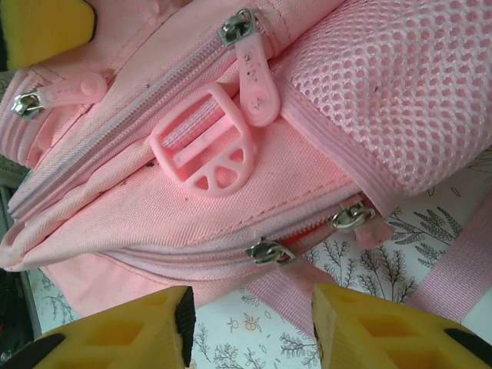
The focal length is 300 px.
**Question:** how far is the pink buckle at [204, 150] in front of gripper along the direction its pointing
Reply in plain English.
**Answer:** Along where the gripper points, the separation between its tips and the pink buckle at [204, 150] is 32 millimeters.

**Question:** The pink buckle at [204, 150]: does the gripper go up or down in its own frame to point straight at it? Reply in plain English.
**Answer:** For pointing at the pink buckle at [204, 150], the required vertical shift in gripper coordinates is up.

